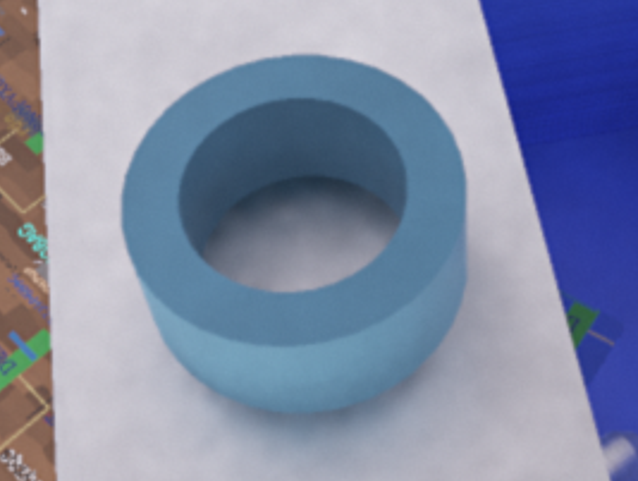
I'd like the distance from the camera to the spot at pixel (486, 68).
A. 0.281 m
B. 1.065 m
C. 0.547 m
D. 0.145 m
C.
I want to know how far the spot at pixel (275, 364) is from the camera.
A. 0.050 m
B. 0.450 m
C. 0.103 m
D. 0.216 m
B.
Not the pixel distance, the real one: how far is the spot at pixel (443, 108) from the spot at pixel (273, 206)?
A. 0.036 m
B. 0.076 m
B.
Depth estimate for the spot at pixel (381, 10), please.
A. 0.941 m
B. 0.567 m
B.
